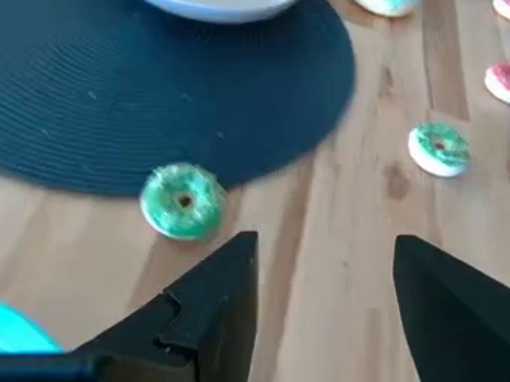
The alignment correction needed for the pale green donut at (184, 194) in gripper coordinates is 7.7 cm to the left and 5.8 cm down.
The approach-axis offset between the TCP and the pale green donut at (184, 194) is 17.9 cm.
